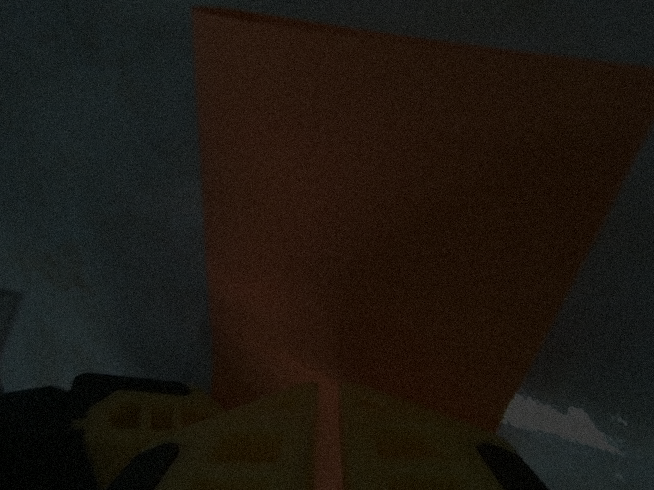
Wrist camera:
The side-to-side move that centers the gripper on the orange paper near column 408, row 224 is 20 mm to the right.
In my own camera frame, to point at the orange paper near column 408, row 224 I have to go up.
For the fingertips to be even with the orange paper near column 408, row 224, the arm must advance 25 mm.
